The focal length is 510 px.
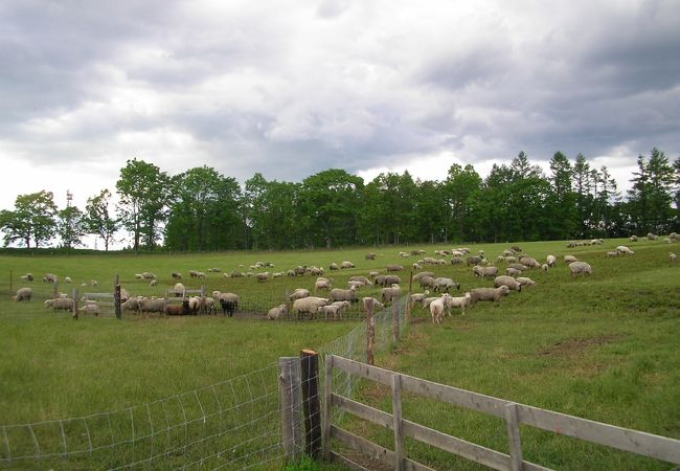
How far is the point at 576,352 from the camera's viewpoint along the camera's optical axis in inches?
579

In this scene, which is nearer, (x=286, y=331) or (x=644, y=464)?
(x=644, y=464)

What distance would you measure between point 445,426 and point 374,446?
2289mm

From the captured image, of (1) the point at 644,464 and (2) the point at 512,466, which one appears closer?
(2) the point at 512,466

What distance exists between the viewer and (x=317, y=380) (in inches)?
294

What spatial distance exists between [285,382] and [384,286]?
2962 centimetres

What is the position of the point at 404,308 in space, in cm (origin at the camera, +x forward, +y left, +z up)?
(2361, -296, -335)

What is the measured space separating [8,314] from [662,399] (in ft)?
92.7

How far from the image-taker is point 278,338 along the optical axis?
1762cm

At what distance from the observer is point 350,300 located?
30812mm

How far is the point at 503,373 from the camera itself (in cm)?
1230

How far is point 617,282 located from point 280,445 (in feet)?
84.9

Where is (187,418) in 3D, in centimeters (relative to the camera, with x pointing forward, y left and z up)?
(921, 273, -328)

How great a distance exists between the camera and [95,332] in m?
19.4

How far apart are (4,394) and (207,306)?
20.1m

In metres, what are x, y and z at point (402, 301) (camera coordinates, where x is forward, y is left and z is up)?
(23.56, -2.86, -3.05)

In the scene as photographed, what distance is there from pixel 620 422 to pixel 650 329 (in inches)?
427

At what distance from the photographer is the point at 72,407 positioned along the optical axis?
970 centimetres

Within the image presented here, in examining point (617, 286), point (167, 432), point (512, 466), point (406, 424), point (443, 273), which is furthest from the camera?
point (443, 273)

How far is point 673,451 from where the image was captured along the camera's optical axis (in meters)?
4.00

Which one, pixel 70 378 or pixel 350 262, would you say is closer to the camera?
pixel 70 378

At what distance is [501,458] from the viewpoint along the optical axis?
5336 mm

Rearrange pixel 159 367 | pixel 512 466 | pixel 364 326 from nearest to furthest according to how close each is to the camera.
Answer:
pixel 512 466
pixel 159 367
pixel 364 326
